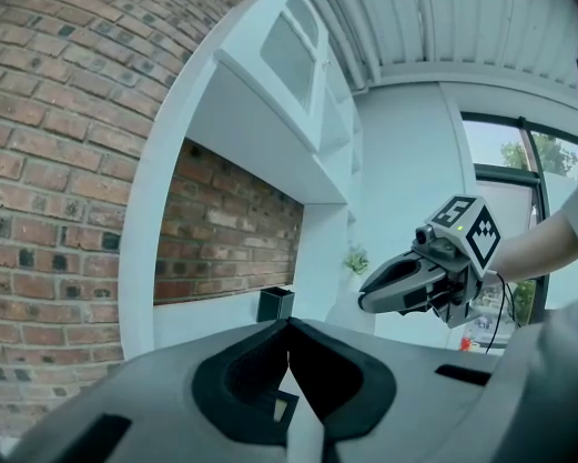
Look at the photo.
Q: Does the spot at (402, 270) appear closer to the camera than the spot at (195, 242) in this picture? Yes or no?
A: Yes
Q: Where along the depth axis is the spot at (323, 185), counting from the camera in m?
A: 0.590 metres
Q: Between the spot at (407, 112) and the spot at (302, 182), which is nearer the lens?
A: The spot at (302, 182)
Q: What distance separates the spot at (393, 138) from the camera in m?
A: 1.164 metres
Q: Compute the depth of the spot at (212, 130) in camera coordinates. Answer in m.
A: 0.329 metres
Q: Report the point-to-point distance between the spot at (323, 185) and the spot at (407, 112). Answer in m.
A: 1.370 metres
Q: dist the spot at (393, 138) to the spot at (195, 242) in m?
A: 1.557 metres
